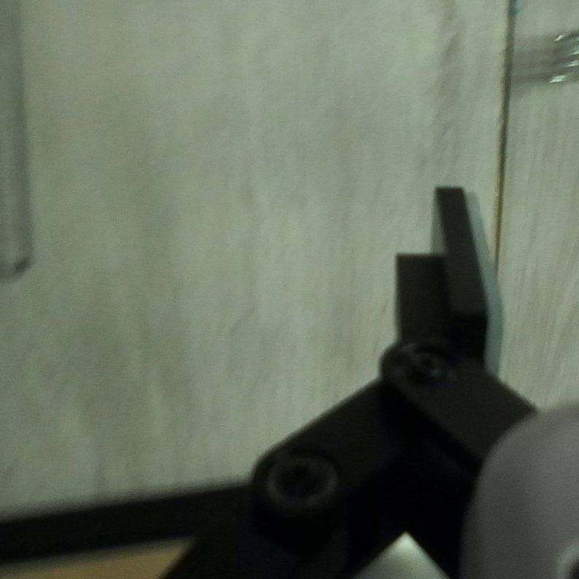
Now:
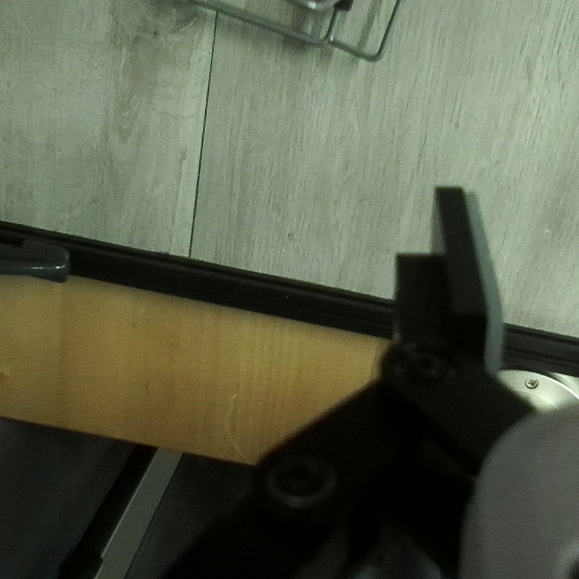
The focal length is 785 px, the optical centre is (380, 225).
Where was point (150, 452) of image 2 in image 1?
out of view
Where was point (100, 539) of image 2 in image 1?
out of view
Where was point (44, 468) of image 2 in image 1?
out of view
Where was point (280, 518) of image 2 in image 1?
on the gripper
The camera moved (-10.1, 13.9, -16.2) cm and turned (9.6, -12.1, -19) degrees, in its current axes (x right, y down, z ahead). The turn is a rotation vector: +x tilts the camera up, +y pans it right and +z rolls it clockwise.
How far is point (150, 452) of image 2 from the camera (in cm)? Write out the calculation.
Match in image 1: out of view, so can't triangulate
Depth by eye ≈ 83.6 cm
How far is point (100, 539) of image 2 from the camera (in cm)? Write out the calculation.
Match in image 1: out of view, so can't triangulate
Depth by eye ≈ 72.3 cm
